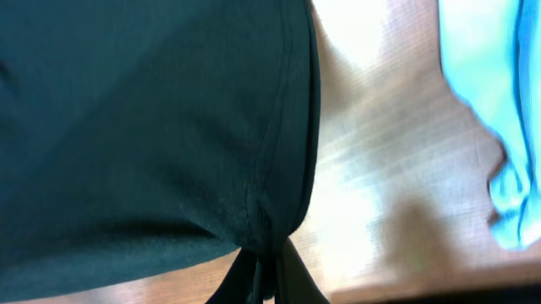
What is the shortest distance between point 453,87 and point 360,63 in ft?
0.216

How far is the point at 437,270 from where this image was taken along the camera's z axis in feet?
0.824

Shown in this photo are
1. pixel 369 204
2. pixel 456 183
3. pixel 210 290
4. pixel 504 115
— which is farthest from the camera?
pixel 210 290

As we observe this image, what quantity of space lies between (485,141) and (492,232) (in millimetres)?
81

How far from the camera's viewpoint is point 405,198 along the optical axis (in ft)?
0.774

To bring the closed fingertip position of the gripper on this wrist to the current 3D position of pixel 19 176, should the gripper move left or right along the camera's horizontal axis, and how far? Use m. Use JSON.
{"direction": "left", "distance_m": 0.236}

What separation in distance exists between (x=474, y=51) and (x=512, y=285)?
0.632 feet

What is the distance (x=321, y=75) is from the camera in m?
0.220

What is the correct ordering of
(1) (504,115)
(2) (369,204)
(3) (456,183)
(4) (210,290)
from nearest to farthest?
(1) (504,115) < (3) (456,183) < (2) (369,204) < (4) (210,290)

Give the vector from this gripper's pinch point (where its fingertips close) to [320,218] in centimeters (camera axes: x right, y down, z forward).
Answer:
(5.2, 3.1, 17.5)

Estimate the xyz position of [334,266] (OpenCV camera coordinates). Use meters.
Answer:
(0.069, 0.121, 0.286)

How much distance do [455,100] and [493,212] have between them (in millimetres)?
99

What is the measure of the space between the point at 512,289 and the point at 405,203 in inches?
4.15

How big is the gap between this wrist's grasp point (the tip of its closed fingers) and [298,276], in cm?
3.2

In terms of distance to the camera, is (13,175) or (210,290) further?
(210,290)

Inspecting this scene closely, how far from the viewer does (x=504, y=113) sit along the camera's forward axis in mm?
181

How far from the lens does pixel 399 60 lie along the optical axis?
0.199m

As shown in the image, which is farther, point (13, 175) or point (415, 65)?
point (13, 175)

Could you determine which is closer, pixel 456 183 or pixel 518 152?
pixel 518 152

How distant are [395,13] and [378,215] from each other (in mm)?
167

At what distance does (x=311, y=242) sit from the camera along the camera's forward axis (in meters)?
0.283

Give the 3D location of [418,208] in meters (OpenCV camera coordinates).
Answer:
(0.129, 0.050, 0.235)

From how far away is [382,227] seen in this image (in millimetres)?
252

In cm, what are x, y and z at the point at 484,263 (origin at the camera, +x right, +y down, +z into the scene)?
(18.8, 9.8, 23.5)

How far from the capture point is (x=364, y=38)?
0.659 feet

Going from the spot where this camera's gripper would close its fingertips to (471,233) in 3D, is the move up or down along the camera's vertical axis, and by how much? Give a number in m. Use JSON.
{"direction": "down", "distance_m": 0.035}

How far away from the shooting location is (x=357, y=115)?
223 millimetres
